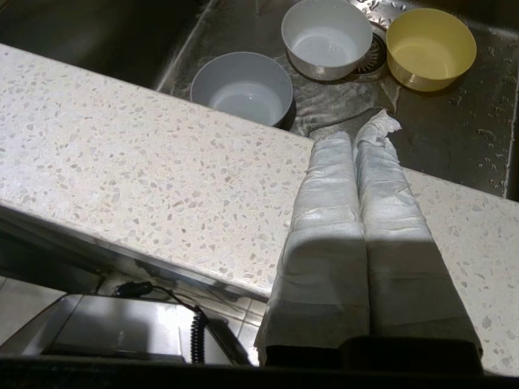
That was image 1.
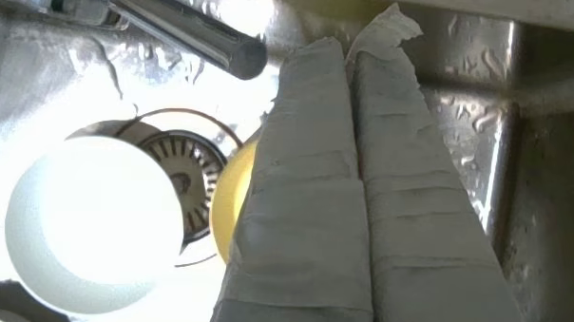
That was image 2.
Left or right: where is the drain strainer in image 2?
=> Left.
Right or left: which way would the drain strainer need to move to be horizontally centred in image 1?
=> Left.
